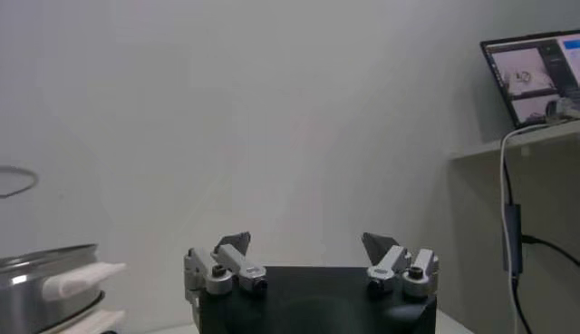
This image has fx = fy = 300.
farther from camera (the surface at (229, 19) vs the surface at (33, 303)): The surface at (229, 19)
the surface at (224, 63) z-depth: 73 cm
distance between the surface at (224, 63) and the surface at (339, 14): 33 cm
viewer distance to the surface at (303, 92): 75 cm
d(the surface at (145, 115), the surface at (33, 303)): 49 cm
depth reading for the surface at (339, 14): 78 cm
